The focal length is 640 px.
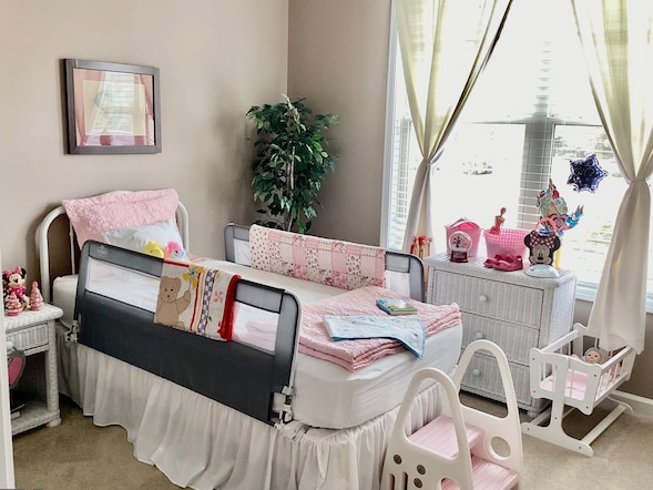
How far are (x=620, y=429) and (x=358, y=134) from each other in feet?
7.15

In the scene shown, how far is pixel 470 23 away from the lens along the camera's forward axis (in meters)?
3.36

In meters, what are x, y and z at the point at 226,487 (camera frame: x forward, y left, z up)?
(2.37, 0.37, -0.90)

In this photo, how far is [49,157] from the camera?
3120 millimetres

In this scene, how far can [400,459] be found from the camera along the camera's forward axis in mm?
2219

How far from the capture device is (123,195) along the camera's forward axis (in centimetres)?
337

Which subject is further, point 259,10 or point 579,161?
point 259,10

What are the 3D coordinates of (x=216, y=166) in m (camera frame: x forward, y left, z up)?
(3.93, 0.67, 0.48)

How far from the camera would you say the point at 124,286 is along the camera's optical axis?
2.77m

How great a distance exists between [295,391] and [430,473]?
0.53 m

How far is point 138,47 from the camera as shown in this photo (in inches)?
135

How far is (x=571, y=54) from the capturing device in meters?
3.18

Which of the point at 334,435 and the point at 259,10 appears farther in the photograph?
the point at 259,10

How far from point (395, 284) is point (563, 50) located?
1.45 meters

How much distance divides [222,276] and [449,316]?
96 cm

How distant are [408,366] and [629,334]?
1.24 metres

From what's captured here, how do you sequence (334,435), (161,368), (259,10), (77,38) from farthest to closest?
(259,10) → (77,38) → (161,368) → (334,435)

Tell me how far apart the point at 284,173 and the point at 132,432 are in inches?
71.3

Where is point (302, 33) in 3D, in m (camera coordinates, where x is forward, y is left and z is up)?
(4.15, 0.16, 1.36)

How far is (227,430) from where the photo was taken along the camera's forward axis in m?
2.38

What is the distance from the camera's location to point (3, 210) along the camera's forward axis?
9.78 feet

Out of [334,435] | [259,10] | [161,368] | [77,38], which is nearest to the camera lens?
[334,435]

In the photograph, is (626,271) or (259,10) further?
(259,10)
